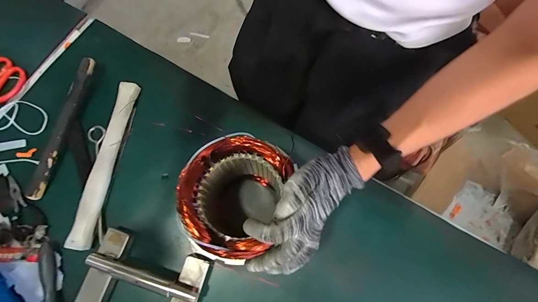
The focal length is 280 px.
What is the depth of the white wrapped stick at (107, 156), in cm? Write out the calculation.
Opposite edges: (132, 82), (76, 251)
True size ≈ 30.8 cm
Size in the image = √((132 - 76)² + (251 - 82)²) = 178 px
Depth = focal length × true size / size in the image = 280 × 30.8 / 178 = 48.4 cm
